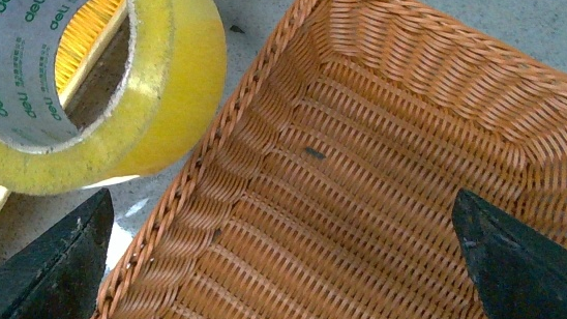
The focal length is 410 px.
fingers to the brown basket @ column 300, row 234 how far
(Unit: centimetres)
20.8 centimetres
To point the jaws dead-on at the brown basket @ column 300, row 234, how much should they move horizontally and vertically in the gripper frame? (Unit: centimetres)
3.4 centimetres to the right, 15.6 centimetres down
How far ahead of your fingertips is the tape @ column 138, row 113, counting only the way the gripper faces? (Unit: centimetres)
3.8 centimetres
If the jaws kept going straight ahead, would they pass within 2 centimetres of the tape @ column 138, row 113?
no
